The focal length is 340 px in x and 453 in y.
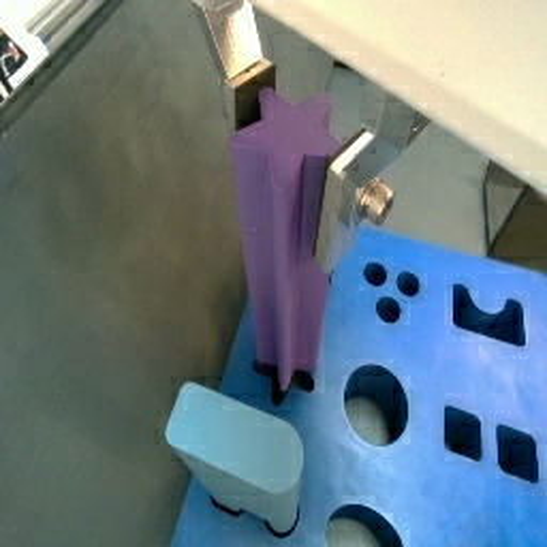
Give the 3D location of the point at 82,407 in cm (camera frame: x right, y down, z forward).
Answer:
(-11.3, 6.0, 20.2)

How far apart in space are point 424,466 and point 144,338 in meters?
0.197

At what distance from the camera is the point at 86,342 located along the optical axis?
0.210 m

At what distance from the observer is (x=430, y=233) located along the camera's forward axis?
1.164 ft

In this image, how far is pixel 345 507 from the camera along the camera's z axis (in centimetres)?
21.0

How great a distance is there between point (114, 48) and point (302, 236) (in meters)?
0.211

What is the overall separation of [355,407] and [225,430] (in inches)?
6.77

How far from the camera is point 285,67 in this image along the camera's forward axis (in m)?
0.404

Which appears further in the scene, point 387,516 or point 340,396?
point 340,396

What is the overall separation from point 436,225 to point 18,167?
1.212ft

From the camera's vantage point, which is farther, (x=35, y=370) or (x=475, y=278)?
(x=475, y=278)

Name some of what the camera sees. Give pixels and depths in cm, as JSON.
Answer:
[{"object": "blue board", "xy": [426, 364], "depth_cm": 24.0}]

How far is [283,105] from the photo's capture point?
0.426 ft

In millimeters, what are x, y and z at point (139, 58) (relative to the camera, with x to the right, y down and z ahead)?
(-103, -132, 269)

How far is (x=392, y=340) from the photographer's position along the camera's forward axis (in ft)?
0.817

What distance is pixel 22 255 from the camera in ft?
0.634

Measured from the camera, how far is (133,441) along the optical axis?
22.0 centimetres

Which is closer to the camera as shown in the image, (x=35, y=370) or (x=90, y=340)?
(x=35, y=370)
